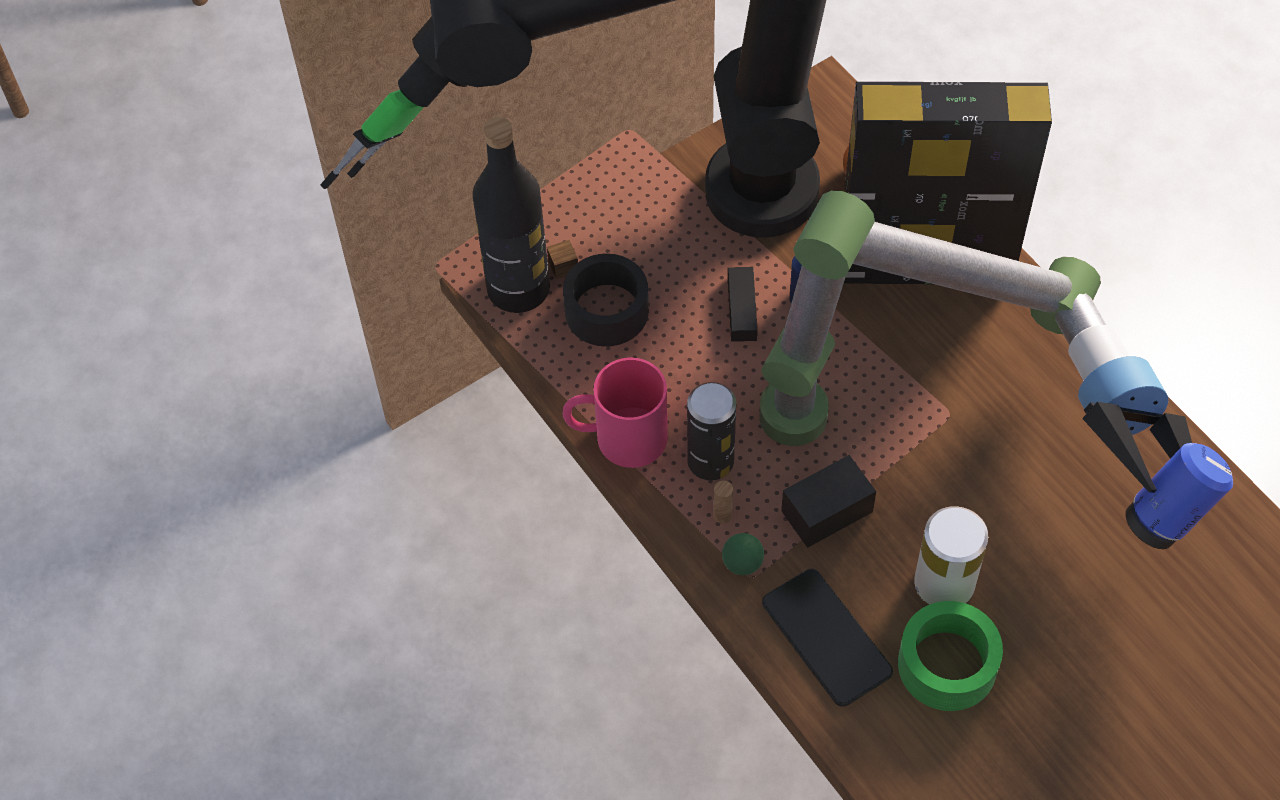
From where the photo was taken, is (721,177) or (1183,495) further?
(721,177)

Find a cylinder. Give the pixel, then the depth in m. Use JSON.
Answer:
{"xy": [723, 501], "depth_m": 2.214}

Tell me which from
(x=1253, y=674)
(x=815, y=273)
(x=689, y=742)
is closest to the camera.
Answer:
(x=815, y=273)

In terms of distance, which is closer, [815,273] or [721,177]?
[815,273]

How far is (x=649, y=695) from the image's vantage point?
2.932m

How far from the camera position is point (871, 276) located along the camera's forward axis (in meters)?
2.407

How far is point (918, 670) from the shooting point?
2111 mm

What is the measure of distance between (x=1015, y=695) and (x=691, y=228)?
2.294ft

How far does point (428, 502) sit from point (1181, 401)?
118.3 centimetres

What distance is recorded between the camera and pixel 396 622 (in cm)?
300.0

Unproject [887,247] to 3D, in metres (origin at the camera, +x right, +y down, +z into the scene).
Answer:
(0.247, -0.152, 2.021)

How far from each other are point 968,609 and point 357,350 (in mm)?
1397

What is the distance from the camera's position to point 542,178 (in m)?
2.911

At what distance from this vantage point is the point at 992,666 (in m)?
2.111

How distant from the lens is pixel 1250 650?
2.166 meters

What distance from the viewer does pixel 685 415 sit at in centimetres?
233.2

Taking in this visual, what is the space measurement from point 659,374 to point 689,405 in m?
0.070

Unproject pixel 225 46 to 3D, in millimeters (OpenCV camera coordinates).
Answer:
(-734, -626, 3586)

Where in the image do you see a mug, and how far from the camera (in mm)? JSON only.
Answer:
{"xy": [630, 399], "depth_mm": 2319}
